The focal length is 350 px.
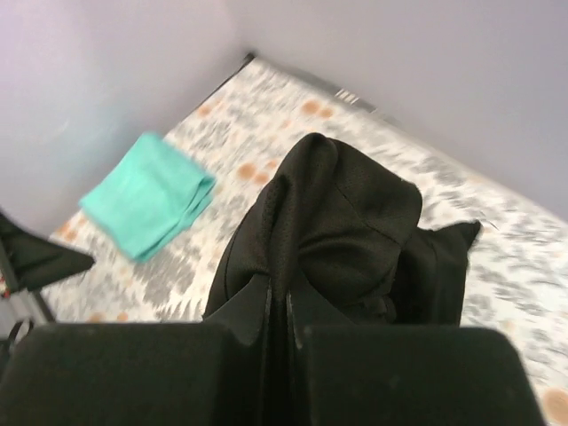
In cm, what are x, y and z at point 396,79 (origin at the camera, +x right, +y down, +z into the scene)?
(19.9, -24.5, 61.7)

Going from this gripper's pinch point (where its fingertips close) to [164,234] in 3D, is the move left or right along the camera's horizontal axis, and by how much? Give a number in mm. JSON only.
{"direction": "left", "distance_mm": 230}

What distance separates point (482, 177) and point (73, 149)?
0.806 metres

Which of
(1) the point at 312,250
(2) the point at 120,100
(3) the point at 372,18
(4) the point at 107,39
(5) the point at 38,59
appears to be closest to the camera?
(1) the point at 312,250

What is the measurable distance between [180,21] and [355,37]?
390 mm

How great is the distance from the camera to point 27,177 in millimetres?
695

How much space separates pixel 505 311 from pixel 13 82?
875 millimetres

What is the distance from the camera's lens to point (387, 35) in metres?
0.559

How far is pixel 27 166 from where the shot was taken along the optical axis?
2.251 ft

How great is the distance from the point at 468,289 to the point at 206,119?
0.644 m

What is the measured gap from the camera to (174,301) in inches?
24.41

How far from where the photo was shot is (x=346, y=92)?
758 millimetres

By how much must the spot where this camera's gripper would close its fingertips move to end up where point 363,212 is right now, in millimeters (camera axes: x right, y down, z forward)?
(37, -21, 9)

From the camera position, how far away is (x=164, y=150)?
0.748 metres

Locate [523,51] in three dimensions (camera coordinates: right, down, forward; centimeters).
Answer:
(29.1, -20.2, 42.0)

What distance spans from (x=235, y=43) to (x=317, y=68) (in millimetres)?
259

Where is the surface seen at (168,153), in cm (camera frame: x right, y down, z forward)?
(-24.7, -13.6, 74.1)

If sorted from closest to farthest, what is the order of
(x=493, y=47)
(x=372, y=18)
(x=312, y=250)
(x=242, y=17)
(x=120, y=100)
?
(x=312, y=250) → (x=493, y=47) → (x=372, y=18) → (x=120, y=100) → (x=242, y=17)

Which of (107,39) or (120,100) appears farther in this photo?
(120,100)

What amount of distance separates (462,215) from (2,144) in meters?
0.828

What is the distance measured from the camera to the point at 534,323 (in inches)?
19.01

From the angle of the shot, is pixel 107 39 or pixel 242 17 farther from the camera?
pixel 242 17

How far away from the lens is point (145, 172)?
2.409ft

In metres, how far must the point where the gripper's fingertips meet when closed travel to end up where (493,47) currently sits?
0.465

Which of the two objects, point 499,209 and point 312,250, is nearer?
point 312,250

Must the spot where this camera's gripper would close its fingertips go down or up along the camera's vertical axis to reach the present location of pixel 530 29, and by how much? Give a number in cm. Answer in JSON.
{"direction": "up", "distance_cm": 23.5}

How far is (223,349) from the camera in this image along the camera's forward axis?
0.038 meters
